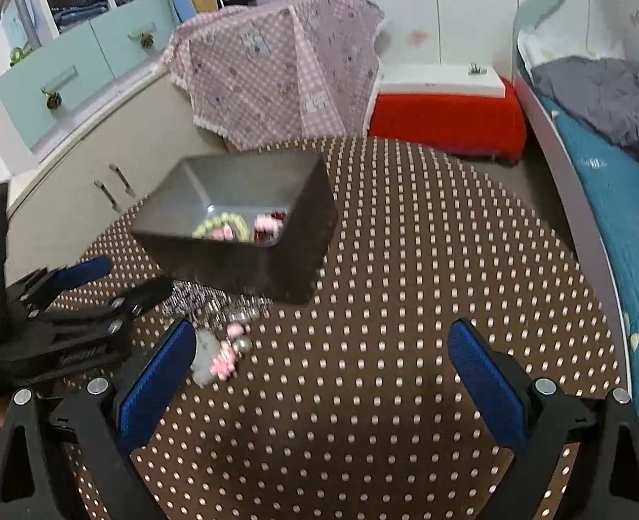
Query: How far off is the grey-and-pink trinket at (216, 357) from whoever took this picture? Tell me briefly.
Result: 20.0 cm.
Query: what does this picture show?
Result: a round table with a brown dotted cover holds a dark box and some trinkets, with black and blue grippers in front and bedroom-style furniture behind.
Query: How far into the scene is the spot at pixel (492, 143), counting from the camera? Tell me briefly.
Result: 114.4 cm, roughly.
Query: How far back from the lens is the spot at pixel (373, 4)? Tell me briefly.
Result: Looks like 98.9 cm.
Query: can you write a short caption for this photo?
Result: robot grippers reach over a polka dot table with a box and some beaded jewelry.
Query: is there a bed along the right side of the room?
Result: yes, part of a bed with blue bedding shows on the right.
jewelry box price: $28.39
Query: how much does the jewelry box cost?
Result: $28.39
